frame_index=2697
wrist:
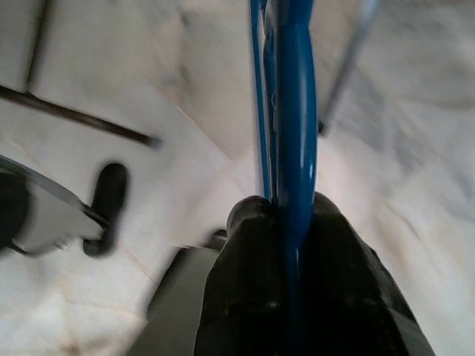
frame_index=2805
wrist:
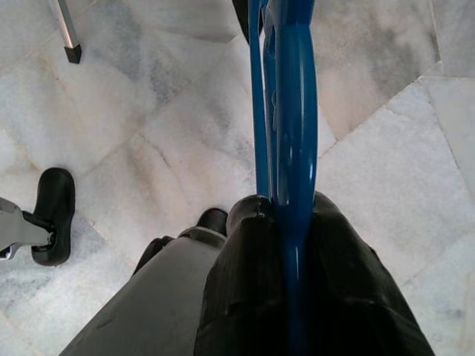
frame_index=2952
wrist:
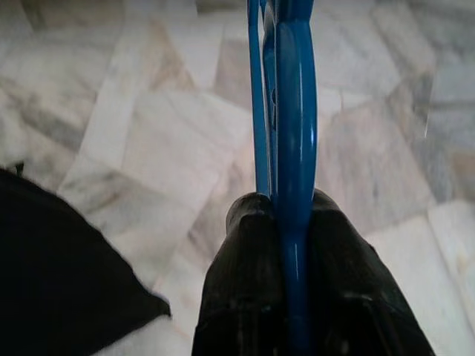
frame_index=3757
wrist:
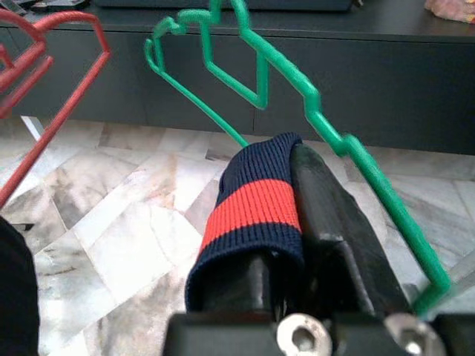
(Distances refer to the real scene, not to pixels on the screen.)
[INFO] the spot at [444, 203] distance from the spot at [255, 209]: 124 centimeters
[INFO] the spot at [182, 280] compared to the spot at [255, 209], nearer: the spot at [255, 209]
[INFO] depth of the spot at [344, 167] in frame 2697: 63 centimeters
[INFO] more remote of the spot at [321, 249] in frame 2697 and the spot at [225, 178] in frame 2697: the spot at [225, 178] in frame 2697
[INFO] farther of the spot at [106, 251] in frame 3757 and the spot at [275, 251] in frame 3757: the spot at [106, 251] in frame 3757
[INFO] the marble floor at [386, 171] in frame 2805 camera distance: 64 centimeters
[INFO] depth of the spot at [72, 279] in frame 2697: 62 centimeters
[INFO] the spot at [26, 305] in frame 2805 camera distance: 61 centimeters
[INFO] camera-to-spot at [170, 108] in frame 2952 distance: 82 centimeters
